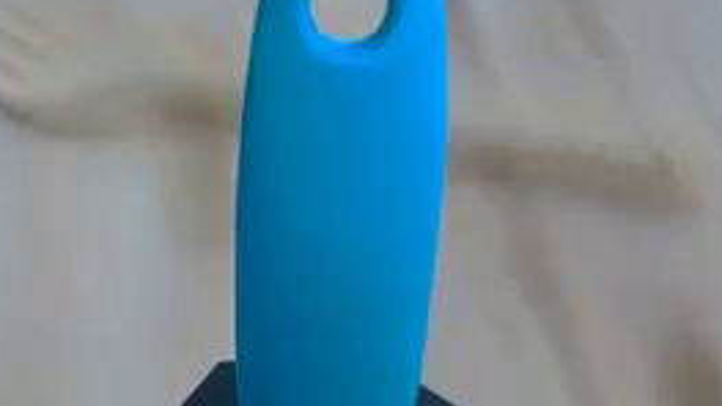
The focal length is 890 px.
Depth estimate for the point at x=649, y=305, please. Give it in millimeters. 268 millimeters
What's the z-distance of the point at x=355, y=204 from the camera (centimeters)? 7.3 centimeters
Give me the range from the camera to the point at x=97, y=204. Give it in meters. 0.337 meters
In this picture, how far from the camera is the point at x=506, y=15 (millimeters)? 321 millimeters
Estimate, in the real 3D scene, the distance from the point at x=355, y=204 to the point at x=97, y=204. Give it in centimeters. 28.4 centimeters
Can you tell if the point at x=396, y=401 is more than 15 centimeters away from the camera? nope
